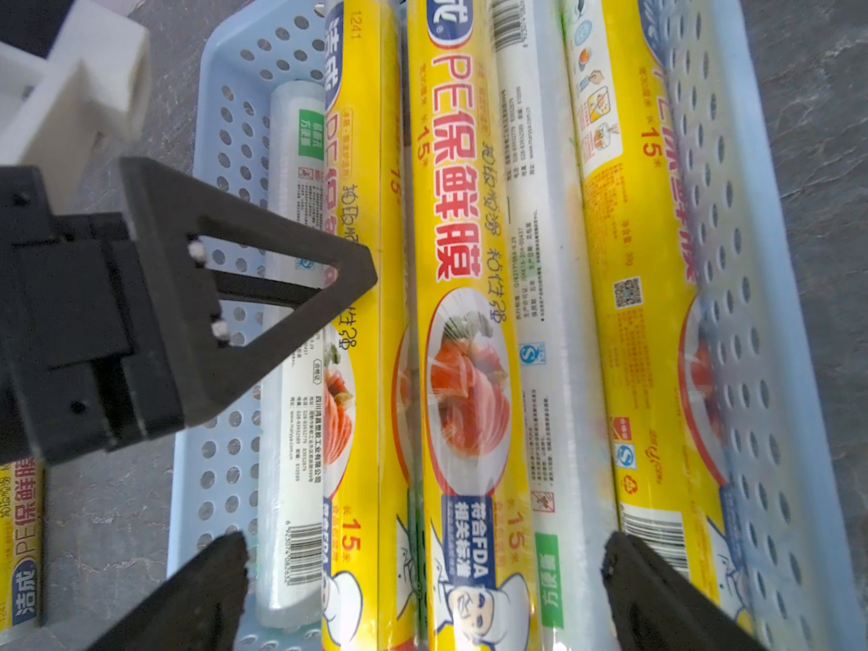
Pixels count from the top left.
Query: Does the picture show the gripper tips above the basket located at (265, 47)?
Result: Nope.
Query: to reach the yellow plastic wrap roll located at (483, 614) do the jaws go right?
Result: yep
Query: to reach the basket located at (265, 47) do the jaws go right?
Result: nope
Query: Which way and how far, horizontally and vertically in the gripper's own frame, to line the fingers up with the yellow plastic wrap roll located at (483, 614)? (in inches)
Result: The gripper should go 0.8 in right and 1.7 in down.
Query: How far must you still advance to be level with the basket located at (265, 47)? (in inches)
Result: 9.0 in in the pointing direction.
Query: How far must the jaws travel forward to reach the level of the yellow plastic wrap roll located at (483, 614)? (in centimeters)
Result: Roughly 1.4 cm ahead of the tips.
